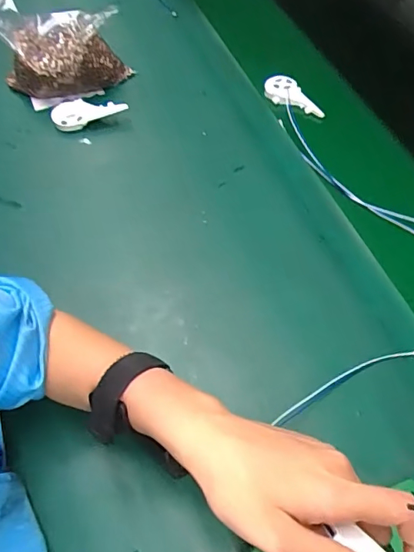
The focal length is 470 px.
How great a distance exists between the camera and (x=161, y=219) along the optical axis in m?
0.529

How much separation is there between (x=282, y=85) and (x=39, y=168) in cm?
34.5

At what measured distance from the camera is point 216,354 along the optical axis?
44.2cm

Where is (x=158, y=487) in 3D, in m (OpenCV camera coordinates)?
(-0.038, 0.168, 0.382)

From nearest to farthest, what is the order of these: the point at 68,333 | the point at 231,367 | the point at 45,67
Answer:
the point at 68,333 < the point at 231,367 < the point at 45,67

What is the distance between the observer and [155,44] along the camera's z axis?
0.715m

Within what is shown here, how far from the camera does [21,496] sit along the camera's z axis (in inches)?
14.05

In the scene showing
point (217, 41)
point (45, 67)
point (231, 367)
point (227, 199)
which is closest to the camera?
point (231, 367)

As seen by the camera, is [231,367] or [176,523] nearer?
[176,523]

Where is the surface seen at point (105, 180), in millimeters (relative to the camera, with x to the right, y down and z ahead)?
(-124, -118, 573)

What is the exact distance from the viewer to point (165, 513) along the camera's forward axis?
37.3cm

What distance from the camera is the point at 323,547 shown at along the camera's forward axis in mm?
233

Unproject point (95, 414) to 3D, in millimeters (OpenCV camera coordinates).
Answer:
(-73, 90, 313)

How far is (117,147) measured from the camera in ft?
1.981

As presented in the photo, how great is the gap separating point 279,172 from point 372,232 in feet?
0.422

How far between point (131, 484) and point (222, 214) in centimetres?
28.6

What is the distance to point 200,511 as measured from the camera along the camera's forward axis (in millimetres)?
372

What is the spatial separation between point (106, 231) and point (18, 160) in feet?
0.537

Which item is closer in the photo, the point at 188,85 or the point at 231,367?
the point at 231,367

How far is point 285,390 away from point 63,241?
0.948ft

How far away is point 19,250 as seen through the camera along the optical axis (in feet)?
1.700

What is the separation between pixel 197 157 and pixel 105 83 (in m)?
0.193

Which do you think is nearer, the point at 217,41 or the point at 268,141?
the point at 268,141
